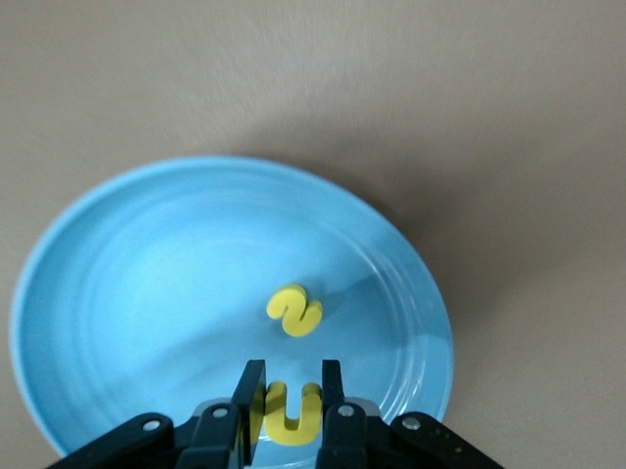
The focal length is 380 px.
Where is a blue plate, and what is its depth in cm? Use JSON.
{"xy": [147, 287], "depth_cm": 17.8}
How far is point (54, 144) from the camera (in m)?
0.17
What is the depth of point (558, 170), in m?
0.17
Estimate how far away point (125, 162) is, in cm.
17.1
